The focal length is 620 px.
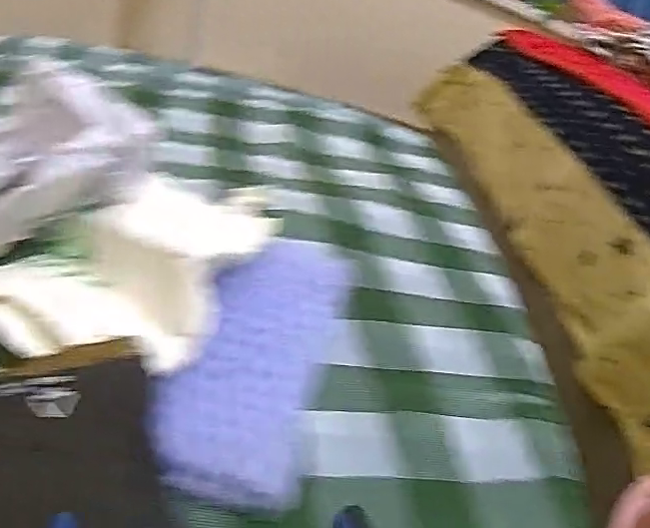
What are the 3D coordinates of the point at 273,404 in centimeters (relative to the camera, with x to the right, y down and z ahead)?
(-1.7, 4.7, 20.2)

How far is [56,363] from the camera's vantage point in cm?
17.4

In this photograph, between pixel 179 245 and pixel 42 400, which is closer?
pixel 42 400

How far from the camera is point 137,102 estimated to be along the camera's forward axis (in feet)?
1.406

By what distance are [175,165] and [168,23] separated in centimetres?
120.6

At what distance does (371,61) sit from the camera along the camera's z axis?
59.54 inches

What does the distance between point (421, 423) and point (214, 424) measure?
0.277 ft

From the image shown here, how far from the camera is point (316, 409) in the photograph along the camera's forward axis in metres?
0.217

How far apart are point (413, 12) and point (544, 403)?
1.389 meters

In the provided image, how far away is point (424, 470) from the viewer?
20.7 cm

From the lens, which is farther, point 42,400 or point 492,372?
point 492,372

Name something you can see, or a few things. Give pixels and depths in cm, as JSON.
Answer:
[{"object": "flat black packet", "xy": [56, 473], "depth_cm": 14.5}, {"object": "lilac knitted cloth", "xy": [256, 393], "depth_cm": 20.3}]

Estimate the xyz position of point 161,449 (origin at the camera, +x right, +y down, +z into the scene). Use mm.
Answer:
(-48, 54, 170)

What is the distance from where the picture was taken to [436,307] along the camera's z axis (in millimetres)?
298

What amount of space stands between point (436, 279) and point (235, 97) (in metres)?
0.243

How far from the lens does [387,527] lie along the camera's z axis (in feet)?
0.595

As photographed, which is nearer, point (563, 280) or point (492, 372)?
point (492, 372)

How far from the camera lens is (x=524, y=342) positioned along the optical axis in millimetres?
296
